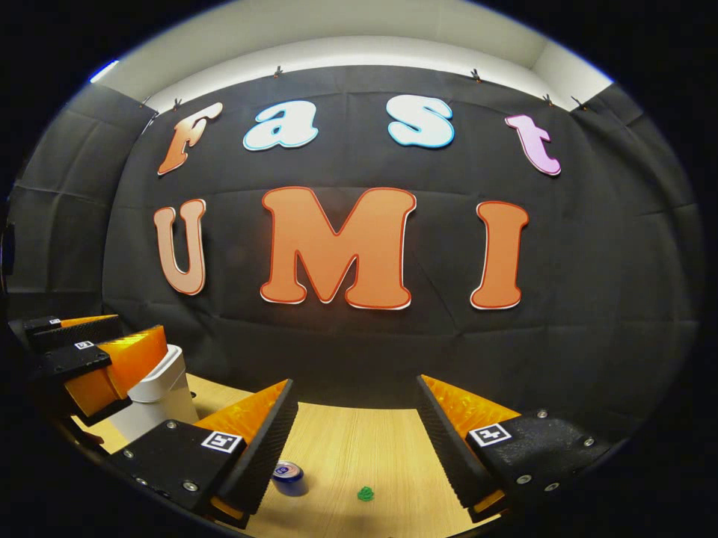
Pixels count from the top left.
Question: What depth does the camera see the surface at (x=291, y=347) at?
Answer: 55.3 centimetres

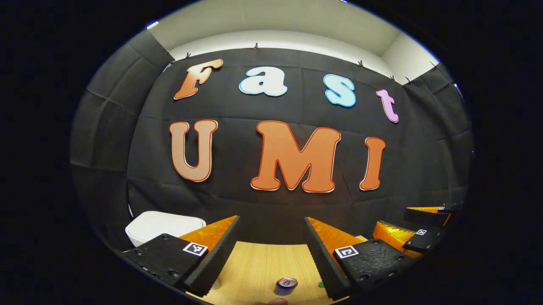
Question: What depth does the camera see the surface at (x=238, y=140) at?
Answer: 59.9 centimetres

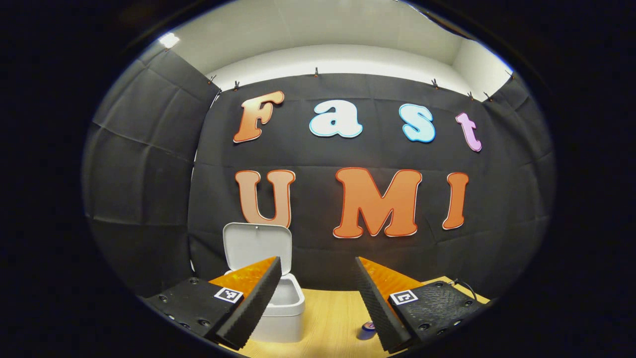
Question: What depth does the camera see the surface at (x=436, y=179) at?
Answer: 59.2 centimetres

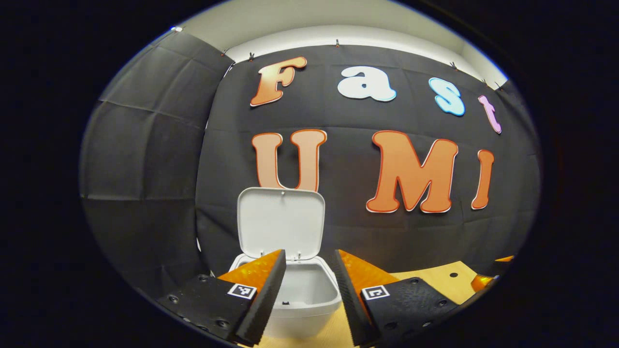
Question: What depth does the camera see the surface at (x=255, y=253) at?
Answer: 34.6 centimetres

